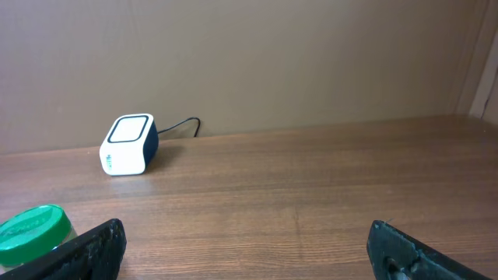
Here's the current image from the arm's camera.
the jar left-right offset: Left: 21.2cm
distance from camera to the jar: 25.5cm
